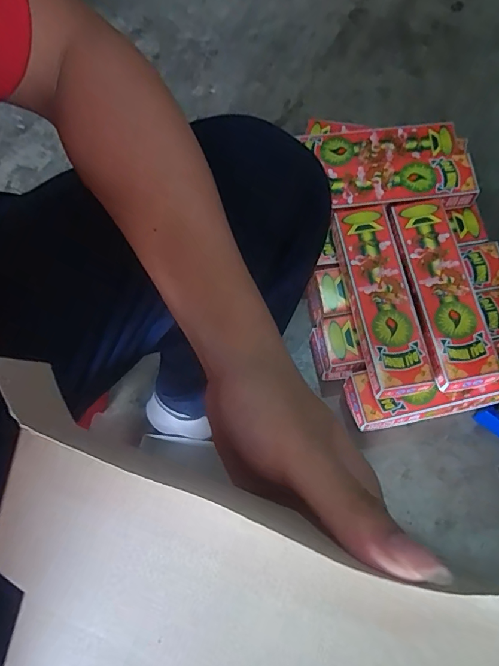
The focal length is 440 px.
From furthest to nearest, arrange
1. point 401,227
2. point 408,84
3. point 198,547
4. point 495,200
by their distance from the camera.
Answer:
point 408,84 > point 495,200 > point 401,227 > point 198,547

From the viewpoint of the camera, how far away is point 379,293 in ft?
2.275

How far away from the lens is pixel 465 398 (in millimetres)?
665

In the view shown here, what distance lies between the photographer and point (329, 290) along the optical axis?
756mm

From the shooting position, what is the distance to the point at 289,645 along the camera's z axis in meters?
0.159

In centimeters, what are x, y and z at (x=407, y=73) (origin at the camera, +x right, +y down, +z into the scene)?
(34.8, -55.9, 103.9)

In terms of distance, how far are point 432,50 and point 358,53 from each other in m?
0.162

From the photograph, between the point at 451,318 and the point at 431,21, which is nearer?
the point at 451,318

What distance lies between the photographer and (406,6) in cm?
112.7

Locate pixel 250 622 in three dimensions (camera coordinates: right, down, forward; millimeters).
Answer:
(1, 115, 165)

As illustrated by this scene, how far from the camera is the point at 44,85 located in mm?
298

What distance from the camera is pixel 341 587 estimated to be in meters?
0.160

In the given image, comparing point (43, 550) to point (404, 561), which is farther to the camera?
point (43, 550)

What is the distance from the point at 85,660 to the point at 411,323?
60.8 cm

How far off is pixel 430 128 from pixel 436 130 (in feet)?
0.039

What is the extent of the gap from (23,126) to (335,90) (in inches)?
27.22

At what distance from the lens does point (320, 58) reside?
43.46 inches

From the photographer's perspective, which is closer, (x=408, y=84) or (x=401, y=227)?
(x=401, y=227)

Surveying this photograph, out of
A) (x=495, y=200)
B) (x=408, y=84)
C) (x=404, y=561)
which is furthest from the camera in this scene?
(x=408, y=84)

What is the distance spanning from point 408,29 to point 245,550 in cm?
126.1

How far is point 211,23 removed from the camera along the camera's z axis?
3.666 feet

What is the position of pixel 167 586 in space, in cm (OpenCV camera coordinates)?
(-3.4, 10.7, 17.7)

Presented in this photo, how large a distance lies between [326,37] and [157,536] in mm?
1208
